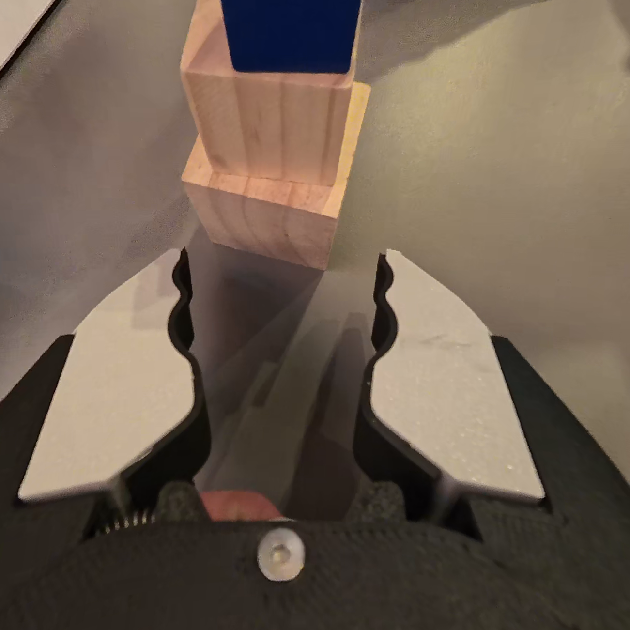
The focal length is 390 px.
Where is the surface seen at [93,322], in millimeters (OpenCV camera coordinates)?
(-53, 1, 89)

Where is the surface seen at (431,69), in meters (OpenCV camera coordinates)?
(0.057, -0.123, 0.189)

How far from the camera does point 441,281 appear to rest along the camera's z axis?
166 millimetres

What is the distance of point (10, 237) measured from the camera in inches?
6.24

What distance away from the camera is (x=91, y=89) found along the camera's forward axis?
6.97 inches

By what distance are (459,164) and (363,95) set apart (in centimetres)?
7.2

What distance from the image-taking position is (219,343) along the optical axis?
155mm

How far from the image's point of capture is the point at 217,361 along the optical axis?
153mm

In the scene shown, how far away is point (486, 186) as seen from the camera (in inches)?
6.95

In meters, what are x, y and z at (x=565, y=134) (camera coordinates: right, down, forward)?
(0.115, -0.085, 0.185)

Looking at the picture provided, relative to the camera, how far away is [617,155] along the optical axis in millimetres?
183

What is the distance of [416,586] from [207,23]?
10.9 centimetres

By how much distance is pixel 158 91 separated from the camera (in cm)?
17.9

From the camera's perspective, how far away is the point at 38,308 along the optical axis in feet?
0.50
